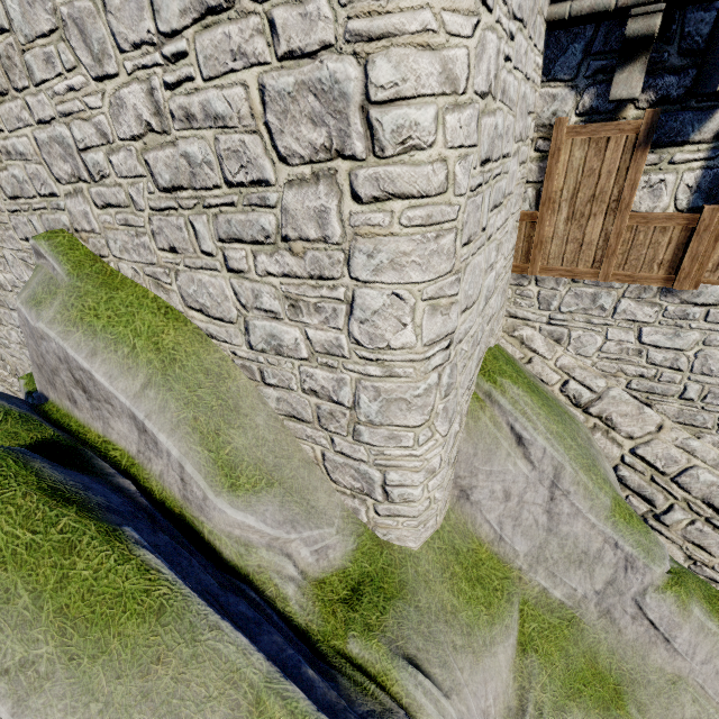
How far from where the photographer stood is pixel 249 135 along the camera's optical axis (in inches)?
109

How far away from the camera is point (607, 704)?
15.1 ft

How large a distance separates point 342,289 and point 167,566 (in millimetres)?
2724

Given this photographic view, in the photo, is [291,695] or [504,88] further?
[504,88]

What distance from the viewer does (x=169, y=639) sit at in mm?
2664

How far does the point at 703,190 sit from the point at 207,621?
7436 millimetres

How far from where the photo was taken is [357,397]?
3621 millimetres

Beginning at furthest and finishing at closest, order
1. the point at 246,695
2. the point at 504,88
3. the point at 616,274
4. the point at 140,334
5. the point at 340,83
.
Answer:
the point at 616,274 > the point at 140,334 > the point at 504,88 > the point at 246,695 > the point at 340,83

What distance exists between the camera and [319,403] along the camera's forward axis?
157 inches

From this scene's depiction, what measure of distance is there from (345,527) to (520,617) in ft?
9.07

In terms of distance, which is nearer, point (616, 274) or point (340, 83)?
point (340, 83)

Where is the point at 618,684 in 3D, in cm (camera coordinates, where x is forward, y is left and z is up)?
(467, -337, -423)

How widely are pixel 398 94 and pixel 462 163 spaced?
682mm

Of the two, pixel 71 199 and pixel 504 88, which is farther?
pixel 71 199

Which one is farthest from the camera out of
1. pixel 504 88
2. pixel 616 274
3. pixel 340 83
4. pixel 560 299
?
pixel 560 299

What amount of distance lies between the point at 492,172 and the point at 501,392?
114 inches

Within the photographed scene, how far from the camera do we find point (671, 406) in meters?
6.04

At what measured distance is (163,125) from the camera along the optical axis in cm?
314

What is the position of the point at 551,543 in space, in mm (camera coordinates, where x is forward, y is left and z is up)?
(5027, -2679, -2569)

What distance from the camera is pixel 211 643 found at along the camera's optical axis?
2717mm

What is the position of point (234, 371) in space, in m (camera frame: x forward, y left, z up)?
(4.37, 1.52, -0.14)

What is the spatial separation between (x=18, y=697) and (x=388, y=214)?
4.14 meters

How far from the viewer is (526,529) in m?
5.10
